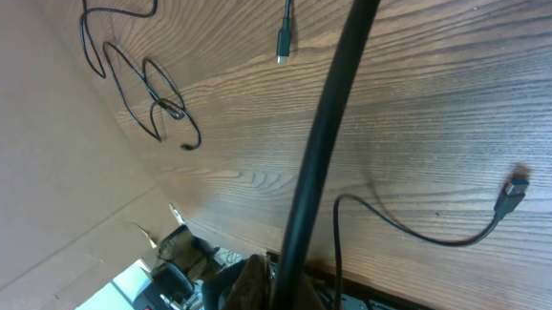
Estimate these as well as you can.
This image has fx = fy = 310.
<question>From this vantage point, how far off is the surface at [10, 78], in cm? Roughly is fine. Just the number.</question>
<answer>70</answer>
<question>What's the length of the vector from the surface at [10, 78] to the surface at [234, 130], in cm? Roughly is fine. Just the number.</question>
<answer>60</answer>
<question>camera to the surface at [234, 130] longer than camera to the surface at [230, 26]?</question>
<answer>Yes</answer>
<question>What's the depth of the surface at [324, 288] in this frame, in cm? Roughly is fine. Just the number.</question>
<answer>50</answer>
